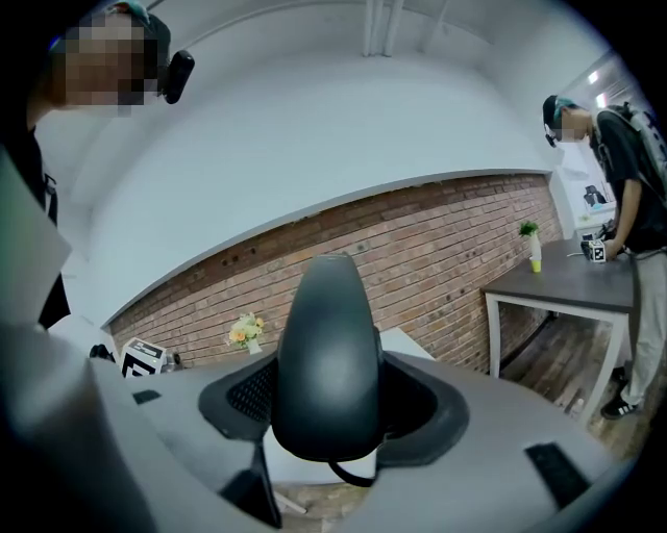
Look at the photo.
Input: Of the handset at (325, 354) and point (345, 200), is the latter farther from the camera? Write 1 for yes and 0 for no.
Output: 1
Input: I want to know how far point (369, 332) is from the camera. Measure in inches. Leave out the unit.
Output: 3.7
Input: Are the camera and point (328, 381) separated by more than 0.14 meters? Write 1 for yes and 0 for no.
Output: 0
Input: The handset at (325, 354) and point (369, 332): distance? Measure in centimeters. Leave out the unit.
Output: 3.0
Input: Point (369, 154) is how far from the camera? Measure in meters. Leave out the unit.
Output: 0.629
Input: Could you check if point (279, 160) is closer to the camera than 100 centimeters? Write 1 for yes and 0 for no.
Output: 1
